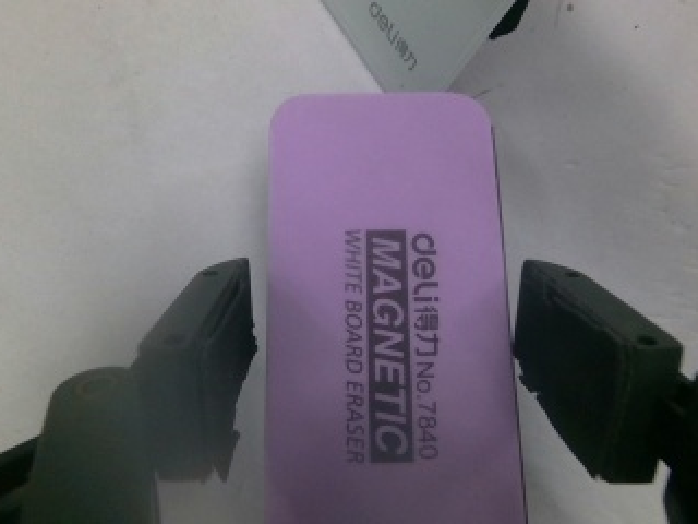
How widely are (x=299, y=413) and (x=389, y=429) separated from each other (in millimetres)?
15

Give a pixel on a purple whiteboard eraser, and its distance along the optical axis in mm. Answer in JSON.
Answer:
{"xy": [382, 164], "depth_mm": 88}

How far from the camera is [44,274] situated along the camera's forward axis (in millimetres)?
123

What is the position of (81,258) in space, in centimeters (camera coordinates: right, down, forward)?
(-7.1, -0.1, 12.4)

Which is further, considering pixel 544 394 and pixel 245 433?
pixel 245 433

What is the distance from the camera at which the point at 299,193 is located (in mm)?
87

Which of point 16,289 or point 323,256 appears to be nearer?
point 323,256

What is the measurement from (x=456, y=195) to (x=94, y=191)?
98 millimetres

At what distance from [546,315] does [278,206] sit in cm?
5.1

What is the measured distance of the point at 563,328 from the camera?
76 mm

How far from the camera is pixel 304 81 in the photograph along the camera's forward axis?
13.7 centimetres

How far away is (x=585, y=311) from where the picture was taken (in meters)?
0.072

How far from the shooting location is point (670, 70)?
143mm

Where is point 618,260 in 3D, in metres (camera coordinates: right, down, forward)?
(0.073, 0.000, 0.130)

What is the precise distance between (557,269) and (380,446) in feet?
0.149

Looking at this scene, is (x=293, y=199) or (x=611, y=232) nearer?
(x=293, y=199)

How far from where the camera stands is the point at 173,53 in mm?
138

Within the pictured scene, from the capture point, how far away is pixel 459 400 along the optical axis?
0.262 feet
